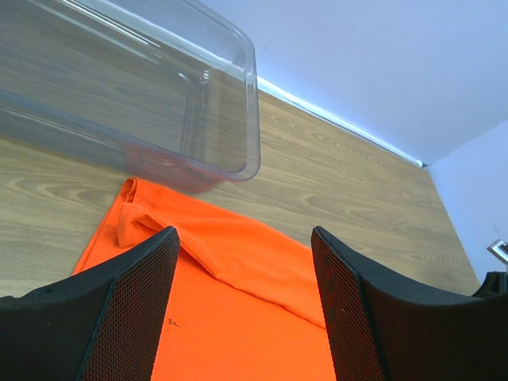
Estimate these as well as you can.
[request] Advance the TCP 8.3cm along its approach direction: would it remain short of the orange fabric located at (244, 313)?
[reply] no
[request] How far must the arm move sideways so the gripper is aligned with the orange fabric (centimeters)? Leave out the unit. Positive means left.
[reply] +0.8
